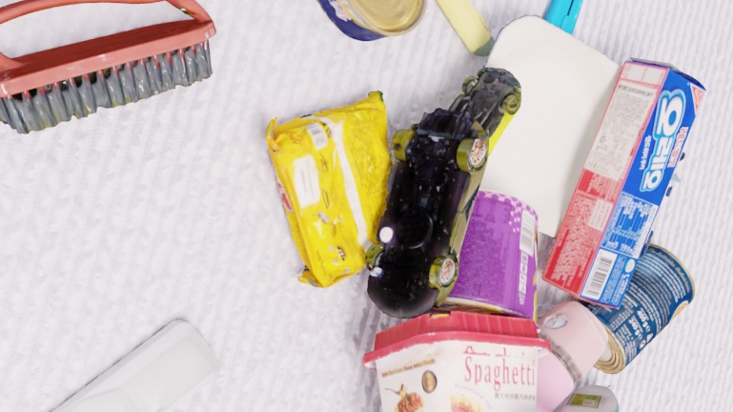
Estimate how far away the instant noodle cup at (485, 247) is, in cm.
69.6
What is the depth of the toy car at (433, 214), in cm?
63.6
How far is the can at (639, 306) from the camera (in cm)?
81.9
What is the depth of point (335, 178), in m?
0.628
